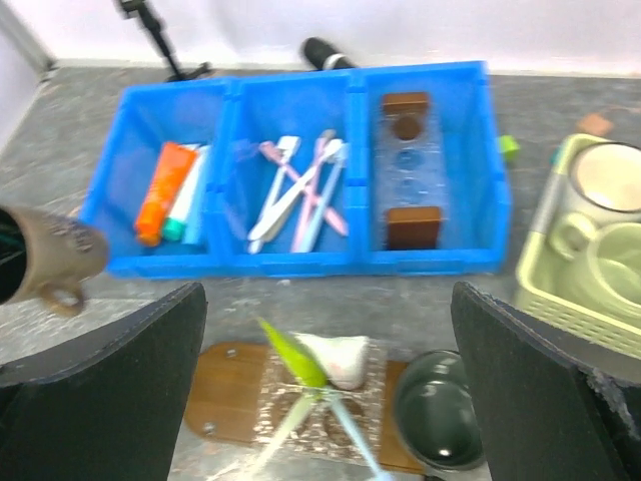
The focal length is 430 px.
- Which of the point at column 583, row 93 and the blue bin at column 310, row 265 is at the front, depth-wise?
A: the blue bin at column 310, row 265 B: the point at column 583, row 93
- A
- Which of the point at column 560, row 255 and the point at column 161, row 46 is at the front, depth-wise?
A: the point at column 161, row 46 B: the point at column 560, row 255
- B
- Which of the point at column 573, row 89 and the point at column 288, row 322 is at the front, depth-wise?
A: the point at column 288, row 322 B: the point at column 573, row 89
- A
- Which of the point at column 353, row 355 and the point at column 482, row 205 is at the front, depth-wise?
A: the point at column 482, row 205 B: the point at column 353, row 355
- B
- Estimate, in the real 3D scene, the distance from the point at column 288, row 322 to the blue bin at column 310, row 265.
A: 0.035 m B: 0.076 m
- B
